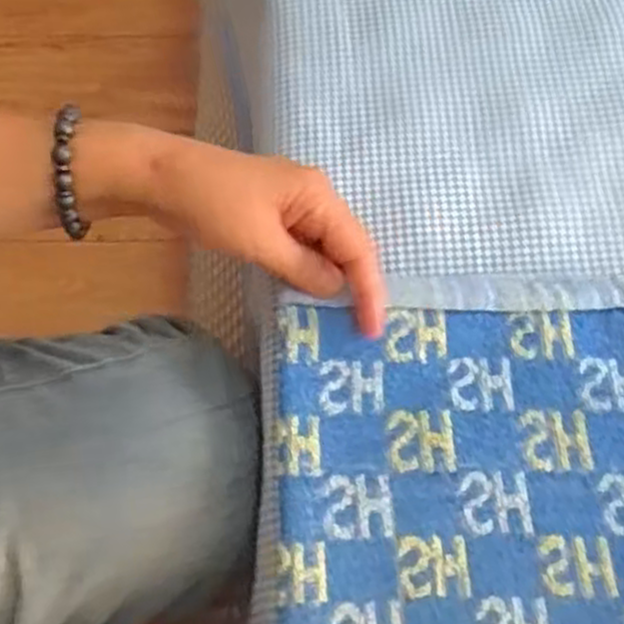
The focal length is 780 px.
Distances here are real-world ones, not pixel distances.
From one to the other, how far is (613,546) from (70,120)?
1.075 feet

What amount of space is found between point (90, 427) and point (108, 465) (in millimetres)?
20

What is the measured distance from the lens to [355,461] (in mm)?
402

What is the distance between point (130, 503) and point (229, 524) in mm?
56

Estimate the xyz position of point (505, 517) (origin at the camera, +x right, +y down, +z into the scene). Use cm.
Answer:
(9.1, 9.5, 39.7)

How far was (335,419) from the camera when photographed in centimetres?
40.8

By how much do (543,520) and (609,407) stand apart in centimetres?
6.7

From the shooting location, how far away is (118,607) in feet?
1.386

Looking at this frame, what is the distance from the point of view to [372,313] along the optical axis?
39.4 centimetres

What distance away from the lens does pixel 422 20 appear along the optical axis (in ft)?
1.880

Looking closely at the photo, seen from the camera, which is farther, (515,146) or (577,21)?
(515,146)

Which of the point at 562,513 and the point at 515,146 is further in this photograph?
the point at 515,146

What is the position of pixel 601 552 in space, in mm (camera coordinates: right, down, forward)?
(133, 108, 391)

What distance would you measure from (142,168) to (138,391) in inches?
4.65

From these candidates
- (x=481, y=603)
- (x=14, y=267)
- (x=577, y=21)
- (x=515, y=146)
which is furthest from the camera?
(x=14, y=267)

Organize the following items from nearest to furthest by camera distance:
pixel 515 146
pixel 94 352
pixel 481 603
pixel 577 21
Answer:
pixel 481 603 < pixel 94 352 < pixel 577 21 < pixel 515 146

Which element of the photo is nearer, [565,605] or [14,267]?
[565,605]

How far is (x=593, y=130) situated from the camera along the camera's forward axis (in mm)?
591

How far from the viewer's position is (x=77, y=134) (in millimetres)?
365

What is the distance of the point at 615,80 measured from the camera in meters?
0.568

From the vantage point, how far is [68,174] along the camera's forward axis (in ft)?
1.192

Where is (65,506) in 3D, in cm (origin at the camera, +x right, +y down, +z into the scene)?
(-12.0, 9.1, 38.9)

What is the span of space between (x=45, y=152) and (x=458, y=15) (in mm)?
338
